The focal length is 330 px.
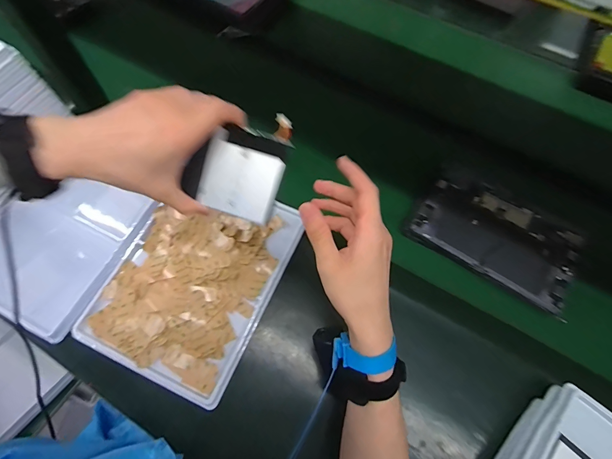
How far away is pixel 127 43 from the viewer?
0.845m

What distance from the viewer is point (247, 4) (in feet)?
2.593

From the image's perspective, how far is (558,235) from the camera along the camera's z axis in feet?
1.838

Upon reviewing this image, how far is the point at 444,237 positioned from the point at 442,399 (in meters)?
0.248

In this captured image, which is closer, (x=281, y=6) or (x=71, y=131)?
(x=71, y=131)

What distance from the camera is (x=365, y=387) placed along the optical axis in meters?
0.326

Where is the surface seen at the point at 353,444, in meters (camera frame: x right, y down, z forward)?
(0.050, 0.229, 0.353)

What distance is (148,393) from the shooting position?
492 mm

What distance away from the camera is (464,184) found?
0.597m

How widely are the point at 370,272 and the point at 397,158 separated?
1.727 ft

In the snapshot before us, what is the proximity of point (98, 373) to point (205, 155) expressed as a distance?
0.384 m

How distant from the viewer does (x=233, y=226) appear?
55.0 cm

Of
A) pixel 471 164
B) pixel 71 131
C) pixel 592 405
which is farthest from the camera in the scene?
pixel 471 164

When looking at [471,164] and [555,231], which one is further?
[471,164]

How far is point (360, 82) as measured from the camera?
0.808 metres

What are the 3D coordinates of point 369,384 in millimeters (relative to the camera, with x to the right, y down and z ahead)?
(62, 153, 324)

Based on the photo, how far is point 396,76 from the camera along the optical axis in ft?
2.630

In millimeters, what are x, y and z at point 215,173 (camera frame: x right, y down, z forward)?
(-94, -58, 346)

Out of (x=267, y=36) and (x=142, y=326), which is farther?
(x=267, y=36)

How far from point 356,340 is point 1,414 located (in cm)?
75.1

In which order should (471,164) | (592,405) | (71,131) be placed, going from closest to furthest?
(71,131), (592,405), (471,164)

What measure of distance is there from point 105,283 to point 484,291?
678 mm

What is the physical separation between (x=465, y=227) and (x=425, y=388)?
0.888 feet
